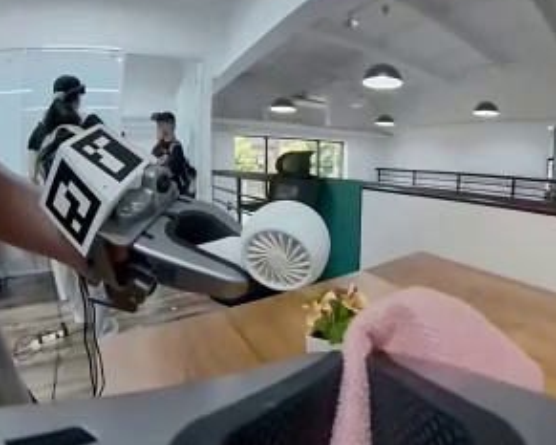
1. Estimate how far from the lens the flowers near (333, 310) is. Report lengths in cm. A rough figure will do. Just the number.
42
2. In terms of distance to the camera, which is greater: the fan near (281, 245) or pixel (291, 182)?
pixel (291, 182)
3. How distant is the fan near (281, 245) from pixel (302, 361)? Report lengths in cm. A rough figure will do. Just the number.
13
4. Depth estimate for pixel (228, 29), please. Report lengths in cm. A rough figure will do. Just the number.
300
